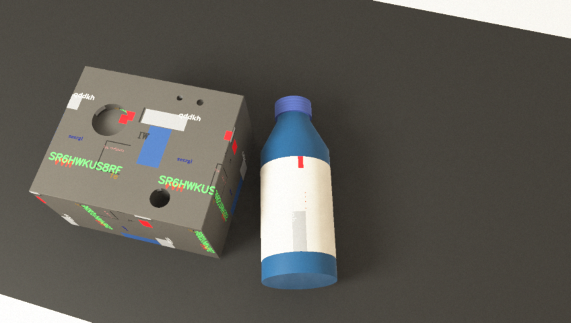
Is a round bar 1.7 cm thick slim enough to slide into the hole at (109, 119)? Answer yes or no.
yes
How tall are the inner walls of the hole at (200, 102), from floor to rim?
0.3 cm
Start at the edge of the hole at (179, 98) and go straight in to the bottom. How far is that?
0.6 cm
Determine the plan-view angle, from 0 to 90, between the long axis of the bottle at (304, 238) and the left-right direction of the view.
88°
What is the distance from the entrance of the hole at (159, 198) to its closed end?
2.3 cm
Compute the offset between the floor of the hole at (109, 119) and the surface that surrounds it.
0.8 cm
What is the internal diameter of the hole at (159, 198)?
1.4 cm
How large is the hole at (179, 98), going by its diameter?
0.5 cm
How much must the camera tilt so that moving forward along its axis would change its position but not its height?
66°
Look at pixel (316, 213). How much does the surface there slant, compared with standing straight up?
57°
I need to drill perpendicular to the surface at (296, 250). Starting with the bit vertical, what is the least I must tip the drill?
2°
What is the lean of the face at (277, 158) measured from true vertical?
63°
